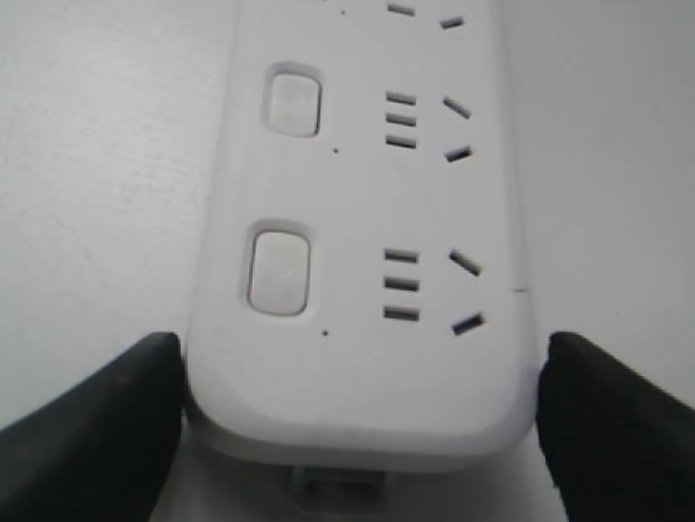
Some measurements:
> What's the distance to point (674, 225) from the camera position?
0.196 m from the camera.
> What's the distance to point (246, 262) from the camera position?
0.124 m from the camera.
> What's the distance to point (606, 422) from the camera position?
0.096 m from the camera.
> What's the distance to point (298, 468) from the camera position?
0.134 m from the camera.
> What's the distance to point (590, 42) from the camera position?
0.223 m from the camera.
